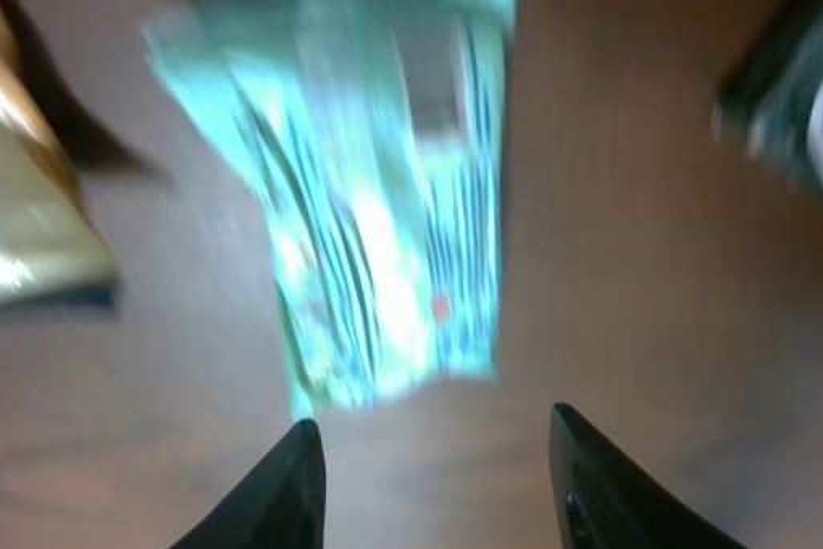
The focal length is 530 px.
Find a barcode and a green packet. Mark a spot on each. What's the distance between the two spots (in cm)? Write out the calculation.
Barcode: at (430, 46), depth ~ 11.7 cm
Green packet: at (333, 78), depth ~ 11.5 cm
Offset in the image plane ~ 2.3 cm
Depth offset = 11.7 - 11.5 = 0.2 cm
Distance = sqrt(offset in the image plane**2 + depth offset**2) = sqrt(2.3**2 + 0.2**2) = 2.3 cm
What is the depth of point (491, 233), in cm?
14.7
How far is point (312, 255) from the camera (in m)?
0.14
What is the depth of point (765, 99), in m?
0.13
